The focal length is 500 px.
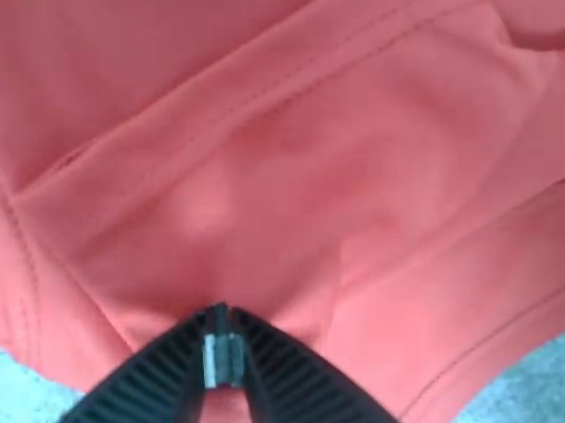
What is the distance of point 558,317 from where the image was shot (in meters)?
0.166

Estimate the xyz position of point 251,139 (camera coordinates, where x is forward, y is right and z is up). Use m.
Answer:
(0.121, -0.007, 0.017)

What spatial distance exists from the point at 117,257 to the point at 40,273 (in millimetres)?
17

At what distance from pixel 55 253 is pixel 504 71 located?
0.116m

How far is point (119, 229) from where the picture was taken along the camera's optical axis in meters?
0.115

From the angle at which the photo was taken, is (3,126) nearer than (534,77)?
Yes

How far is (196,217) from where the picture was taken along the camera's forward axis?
0.397ft

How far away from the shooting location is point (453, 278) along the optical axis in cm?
15.5

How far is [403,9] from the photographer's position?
0.121 metres

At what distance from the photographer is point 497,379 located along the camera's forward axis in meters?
0.188

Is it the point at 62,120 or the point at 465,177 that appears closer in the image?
the point at 62,120

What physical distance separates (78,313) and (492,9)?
0.122 meters

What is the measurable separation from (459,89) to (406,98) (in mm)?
14

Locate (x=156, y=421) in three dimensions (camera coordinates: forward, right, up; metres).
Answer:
(0.088, -0.023, -0.038)

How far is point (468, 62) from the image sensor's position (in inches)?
5.00

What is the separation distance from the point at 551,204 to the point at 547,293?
2.9 centimetres

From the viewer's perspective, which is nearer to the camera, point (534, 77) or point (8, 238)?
point (8, 238)

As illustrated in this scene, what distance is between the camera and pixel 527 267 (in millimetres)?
155

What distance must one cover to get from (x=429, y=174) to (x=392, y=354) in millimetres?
62

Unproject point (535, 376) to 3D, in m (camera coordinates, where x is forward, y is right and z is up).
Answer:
(0.191, 0.094, -0.062)

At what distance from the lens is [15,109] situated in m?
0.107
